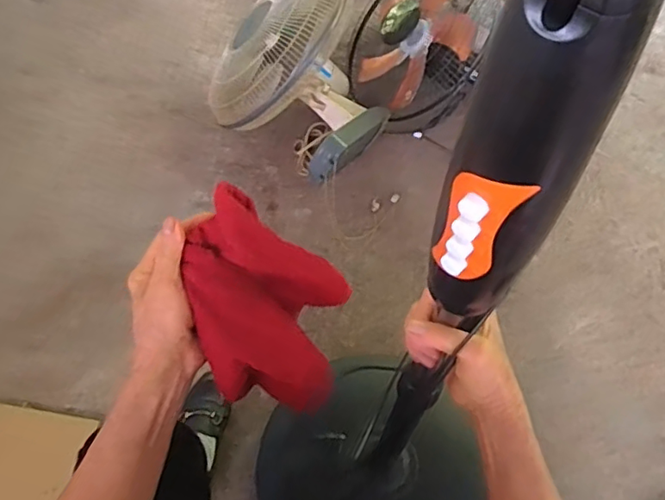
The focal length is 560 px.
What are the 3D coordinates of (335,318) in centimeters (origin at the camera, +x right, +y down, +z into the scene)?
(0.6, 12.7, 104.2)

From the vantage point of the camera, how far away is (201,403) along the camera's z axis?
0.91m

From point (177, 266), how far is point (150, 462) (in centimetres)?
15.1

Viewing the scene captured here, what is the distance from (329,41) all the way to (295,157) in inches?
10.22

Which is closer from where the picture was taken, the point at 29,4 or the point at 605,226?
the point at 605,226

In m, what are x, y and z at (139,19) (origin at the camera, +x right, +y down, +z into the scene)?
(-0.540, -0.646, 1.574)

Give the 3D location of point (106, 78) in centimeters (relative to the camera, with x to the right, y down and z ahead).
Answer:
(-55.8, -42.4, 138.6)

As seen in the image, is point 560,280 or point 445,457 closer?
point 445,457

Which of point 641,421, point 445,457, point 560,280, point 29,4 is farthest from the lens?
point 29,4

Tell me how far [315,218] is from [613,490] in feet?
2.35

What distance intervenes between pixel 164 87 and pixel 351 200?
1.869 feet

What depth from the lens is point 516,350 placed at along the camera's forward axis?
1.00 meters

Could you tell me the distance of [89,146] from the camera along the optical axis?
1.26 m

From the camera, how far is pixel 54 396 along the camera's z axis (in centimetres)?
93.0

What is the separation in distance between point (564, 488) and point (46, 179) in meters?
1.18

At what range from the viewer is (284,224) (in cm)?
118.1

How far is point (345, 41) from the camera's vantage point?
1487 millimetres

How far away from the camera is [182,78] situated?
1.41 m

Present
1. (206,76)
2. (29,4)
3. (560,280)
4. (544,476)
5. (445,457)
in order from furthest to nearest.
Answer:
1. (29,4)
2. (206,76)
3. (560,280)
4. (445,457)
5. (544,476)

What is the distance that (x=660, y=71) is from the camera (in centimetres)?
142.5

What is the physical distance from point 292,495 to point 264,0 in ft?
3.14

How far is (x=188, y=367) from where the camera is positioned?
0.44 m

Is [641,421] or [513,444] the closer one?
[513,444]
